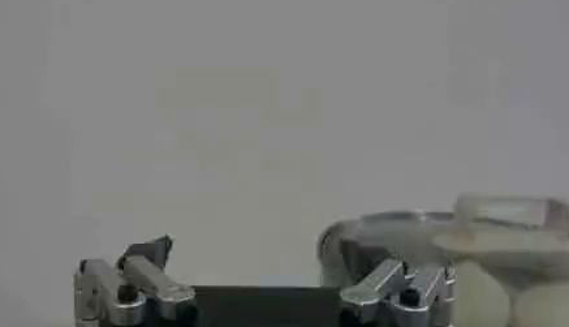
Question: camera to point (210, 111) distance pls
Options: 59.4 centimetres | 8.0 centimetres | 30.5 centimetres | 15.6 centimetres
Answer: 59.4 centimetres

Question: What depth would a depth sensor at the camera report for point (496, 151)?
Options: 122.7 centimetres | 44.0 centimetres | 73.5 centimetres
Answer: 73.5 centimetres

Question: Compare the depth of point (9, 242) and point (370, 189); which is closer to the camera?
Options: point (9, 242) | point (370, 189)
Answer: point (9, 242)

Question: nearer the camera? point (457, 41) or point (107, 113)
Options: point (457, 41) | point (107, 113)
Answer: point (107, 113)

